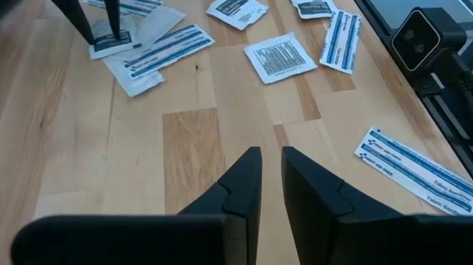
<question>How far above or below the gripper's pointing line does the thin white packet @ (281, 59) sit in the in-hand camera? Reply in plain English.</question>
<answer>11 millimetres up relative to the gripper axis.</answer>
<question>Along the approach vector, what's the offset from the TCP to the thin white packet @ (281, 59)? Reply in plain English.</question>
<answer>I'd say 179 millimetres.</answer>
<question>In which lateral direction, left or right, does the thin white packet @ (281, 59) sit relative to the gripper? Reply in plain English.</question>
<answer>The thin white packet @ (281, 59)? right.</answer>
